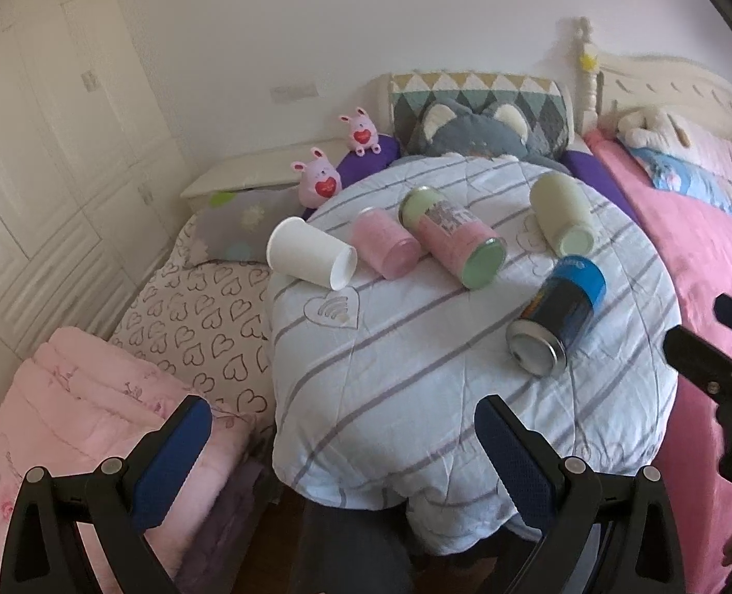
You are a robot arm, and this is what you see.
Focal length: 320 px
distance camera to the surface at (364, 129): 95.4 cm
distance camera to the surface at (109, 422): 47.9 cm
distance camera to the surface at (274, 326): 36.3 cm
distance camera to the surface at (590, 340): 26.1 cm
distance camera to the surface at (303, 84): 122.5 cm
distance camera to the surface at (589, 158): 80.7 cm
